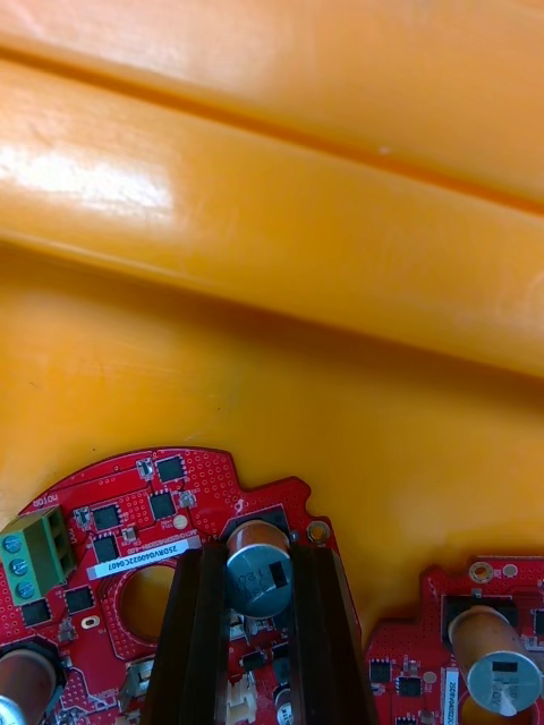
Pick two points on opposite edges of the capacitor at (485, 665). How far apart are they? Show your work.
True size ≈ 1.6 cm
Endpoints: (464, 679), (522, 643)
Size in pixels = sqrt((522 - 464)^2 + (679 - 643)^2) = 68 px
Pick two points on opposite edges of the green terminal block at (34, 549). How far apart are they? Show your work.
True size ≈ 1.8 cm
Endpoints: (25, 514), (47, 593)
Size in pixels = sqrt((47 - 25)^2 + (593 - 514)^2) = 82 px
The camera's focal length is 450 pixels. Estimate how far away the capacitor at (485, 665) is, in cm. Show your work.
Depth = focal length * true size / size in pixels = 450 * 1.6 / 68 = 10.6 cm
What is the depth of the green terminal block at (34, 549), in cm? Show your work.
Depth = focal length * true size / size in pixels = 450 * 1.8 / 82 = 9.9 cm
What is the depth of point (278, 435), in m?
0.110
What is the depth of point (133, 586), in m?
0.112
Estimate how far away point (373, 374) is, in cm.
10.8
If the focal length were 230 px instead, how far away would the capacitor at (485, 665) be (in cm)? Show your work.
Depth = focal length * true size / size in pixels = 230 * 1.6 / 68 = 5.4 cm
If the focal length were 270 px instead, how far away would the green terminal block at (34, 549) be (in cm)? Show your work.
Depth = focal length * true size / size in pixels = 270 * 1.8 / 82 = 5.9 cm
